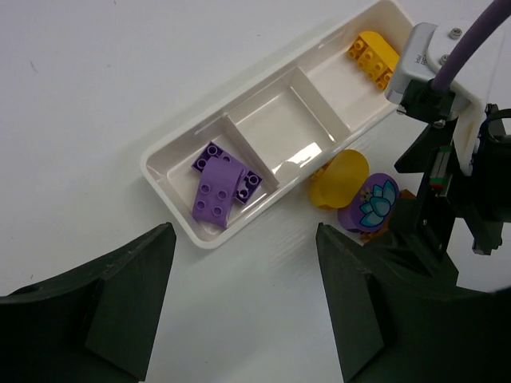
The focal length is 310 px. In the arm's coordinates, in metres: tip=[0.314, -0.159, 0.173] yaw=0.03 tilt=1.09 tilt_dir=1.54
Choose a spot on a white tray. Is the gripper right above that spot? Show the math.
White tray: at (293, 113)
Going straight down, the gripper lands at: (233, 246)
Offset right in the picture ≈ 0.063 m
Offset up in the picture ≈ 0.139 m
Picture right, in the arm's axes = (cos(yaw), sin(yaw)) = (cos(0.03), sin(0.03)) = (1.000, 0.030)
Picture up, in the arm's axes = (-sin(yaw), cos(yaw)) = (-0.030, 1.000)
Move = offset right * picture right + offset up * picture up = 0.063 * (1.000, 0.030) + 0.139 * (-0.030, 1.000) = (0.059, 0.141) m
Goal = tip + move = (0.314, -0.159) + (0.059, 0.141) = (0.373, -0.018) m
Distance to move = sqrt(0.059^2 + 0.141^2) = 0.153 m
Lined up (within 0.02 m)? 0.153 >= 0.02, so no
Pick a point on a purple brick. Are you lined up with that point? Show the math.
Purple brick: at (220, 177)
Going straight down, the gripper lands at: (233, 246)
Offset right in the picture ≈ -0.012 m
Offset up in the picture ≈ 0.057 m
Picture right, in the arm's axes = (cos(yaw), sin(yaw)) = (cos(0.03), sin(0.03)) = (1.000, 0.030)
Picture up, in the arm's axes = (-sin(yaw), cos(yaw)) = (-0.030, 1.000)
Move = offset right * picture right + offset up * picture up = -0.012 * (1.000, 0.030) + 0.057 * (-0.030, 1.000) = (-0.014, 0.057) m
Goal = tip + move = (0.314, -0.159) + (-0.014, 0.057) = (0.300, -0.102) m
Distance to move = sqrt((-0.014)^2 + 0.057^2) = 0.059 m
Lined up (within 0.02 m)? 0.059 >= 0.02, so no
